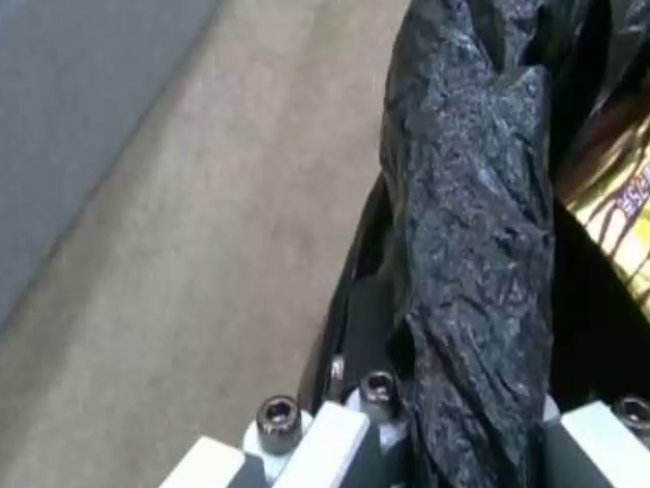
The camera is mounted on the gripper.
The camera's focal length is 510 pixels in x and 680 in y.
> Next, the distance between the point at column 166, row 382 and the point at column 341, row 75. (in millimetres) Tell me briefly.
Close to 321 mm.
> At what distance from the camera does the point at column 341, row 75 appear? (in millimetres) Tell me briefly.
Roughly 601 mm.
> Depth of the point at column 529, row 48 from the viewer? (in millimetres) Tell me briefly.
I'd estimate 120 mm.
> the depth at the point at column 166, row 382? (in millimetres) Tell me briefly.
I'd estimate 459 mm.
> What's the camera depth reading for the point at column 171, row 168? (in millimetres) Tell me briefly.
About 555 mm from the camera.
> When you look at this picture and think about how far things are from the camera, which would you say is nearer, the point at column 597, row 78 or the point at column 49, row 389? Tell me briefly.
That's the point at column 597, row 78.
